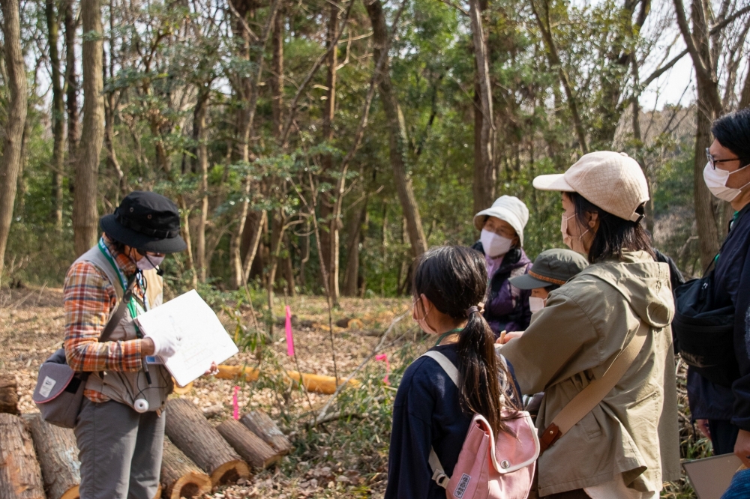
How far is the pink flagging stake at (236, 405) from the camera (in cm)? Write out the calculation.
Edges: (236, 385), (235, 419)
Real size ≈ 29.3 cm
Size in pixels = √((236 − 235)² + (419 − 385)²) = 34 px
Focal length ≈ 610 px
Depth = focal length × real size / size in pixels = 610 × 29.3 / 34 = 525.7 cm
